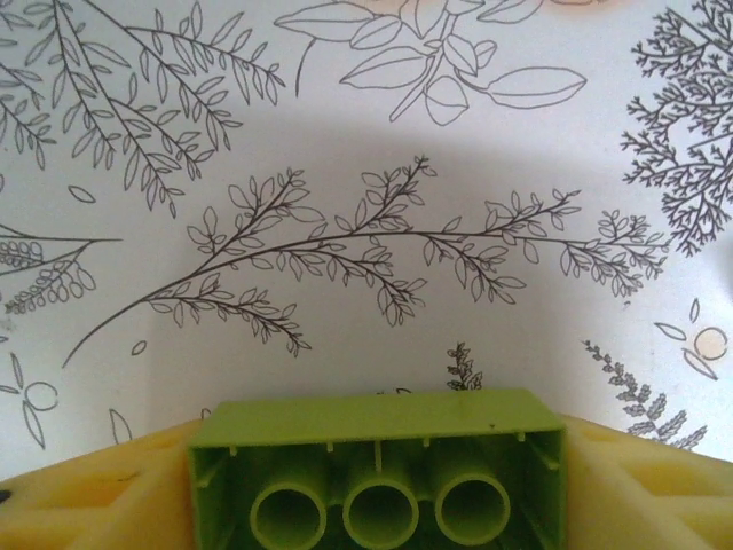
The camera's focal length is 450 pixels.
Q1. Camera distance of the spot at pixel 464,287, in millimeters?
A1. The camera sees the spot at pixel 464,287 at a depth of 95mm.

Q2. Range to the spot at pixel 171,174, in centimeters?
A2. Relative to the camera, the spot at pixel 171,174 sits at a depth of 9.1cm.

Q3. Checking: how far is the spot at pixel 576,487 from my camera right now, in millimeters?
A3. The estimated depth of the spot at pixel 576,487 from the camera is 76mm.

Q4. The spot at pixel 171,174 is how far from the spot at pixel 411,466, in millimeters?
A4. The spot at pixel 411,466 and the spot at pixel 171,174 sit about 75mm from each other.

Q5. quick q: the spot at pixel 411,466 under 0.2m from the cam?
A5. Yes

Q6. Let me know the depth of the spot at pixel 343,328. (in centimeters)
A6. From where the picture was taken, the spot at pixel 343,328 is about 9.5cm away.

